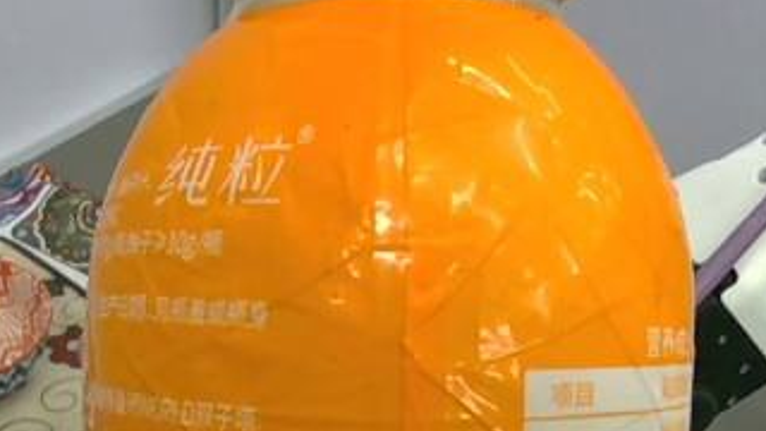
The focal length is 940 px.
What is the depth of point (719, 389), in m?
0.339
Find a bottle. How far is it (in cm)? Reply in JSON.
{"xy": [391, 336], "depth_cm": 7.2}
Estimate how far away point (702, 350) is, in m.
0.327
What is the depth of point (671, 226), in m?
0.087
